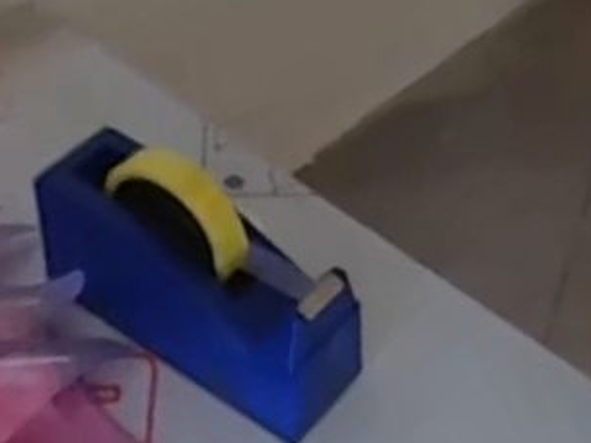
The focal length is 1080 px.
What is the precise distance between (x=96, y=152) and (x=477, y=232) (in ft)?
3.173

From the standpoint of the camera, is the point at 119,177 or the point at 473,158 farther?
the point at 473,158

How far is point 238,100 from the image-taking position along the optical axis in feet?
5.668

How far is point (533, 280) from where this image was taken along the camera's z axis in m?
1.491

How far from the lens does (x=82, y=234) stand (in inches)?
25.93

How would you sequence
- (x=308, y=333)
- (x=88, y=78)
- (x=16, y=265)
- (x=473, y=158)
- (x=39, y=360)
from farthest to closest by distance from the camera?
(x=473, y=158) → (x=88, y=78) → (x=16, y=265) → (x=39, y=360) → (x=308, y=333)

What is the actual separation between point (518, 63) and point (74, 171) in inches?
48.91

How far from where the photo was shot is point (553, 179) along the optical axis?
1413mm

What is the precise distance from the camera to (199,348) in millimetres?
639

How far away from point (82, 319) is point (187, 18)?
3.376 feet

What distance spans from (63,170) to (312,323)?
18.6 cm

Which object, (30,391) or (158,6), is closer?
(30,391)

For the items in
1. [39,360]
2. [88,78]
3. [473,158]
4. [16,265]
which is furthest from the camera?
[473,158]

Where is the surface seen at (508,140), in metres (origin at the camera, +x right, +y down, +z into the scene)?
(0.288, -0.109, 1.450)

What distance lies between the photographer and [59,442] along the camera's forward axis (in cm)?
61.7

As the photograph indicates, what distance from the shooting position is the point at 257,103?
68.29 inches

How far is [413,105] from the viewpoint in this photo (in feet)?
5.081

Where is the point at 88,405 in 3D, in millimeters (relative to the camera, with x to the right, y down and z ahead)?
(-120, 106, 638)

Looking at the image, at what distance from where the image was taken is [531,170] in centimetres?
143.6

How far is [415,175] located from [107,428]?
1020 millimetres

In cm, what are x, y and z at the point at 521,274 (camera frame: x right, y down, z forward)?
(31.5, 7.4, 150.4)

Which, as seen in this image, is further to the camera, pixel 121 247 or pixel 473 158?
pixel 473 158

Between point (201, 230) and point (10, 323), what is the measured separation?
14.2 centimetres
